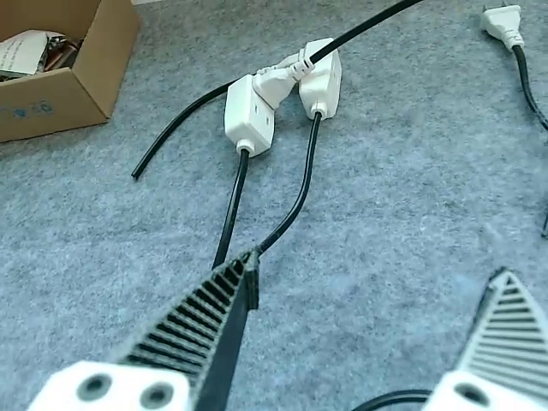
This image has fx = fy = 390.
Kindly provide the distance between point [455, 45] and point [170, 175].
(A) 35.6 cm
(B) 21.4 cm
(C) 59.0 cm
B
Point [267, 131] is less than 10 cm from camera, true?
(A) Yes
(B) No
B
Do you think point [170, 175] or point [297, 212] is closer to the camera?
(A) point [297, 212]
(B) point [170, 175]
A
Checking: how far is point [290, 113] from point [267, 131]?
3.4 cm.
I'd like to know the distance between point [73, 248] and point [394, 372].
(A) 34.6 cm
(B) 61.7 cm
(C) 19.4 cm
C
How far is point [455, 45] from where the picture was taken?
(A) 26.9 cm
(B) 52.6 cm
A
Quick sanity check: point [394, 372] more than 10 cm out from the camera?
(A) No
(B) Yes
B
